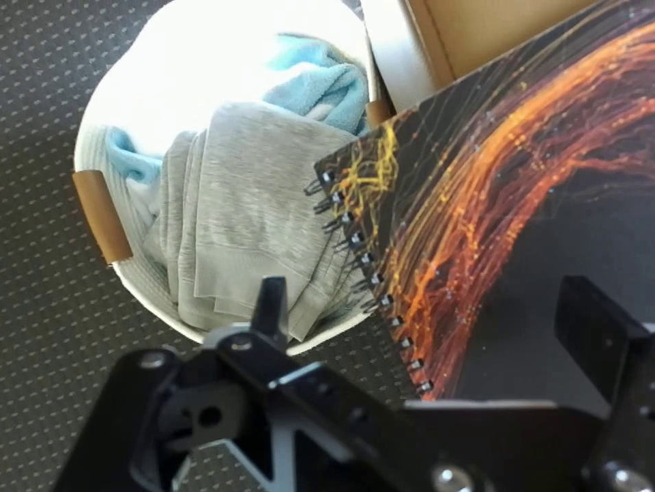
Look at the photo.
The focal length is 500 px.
Depth of the dark spiral-bound book at (561, 219) from the viewer?
~0.167 m.
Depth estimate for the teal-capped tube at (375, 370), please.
No teal-capped tube in this image.
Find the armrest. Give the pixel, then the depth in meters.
No armrest in view.
So is the spot at (54, 297) further from the camera than 1.7 m, would you say?
No.
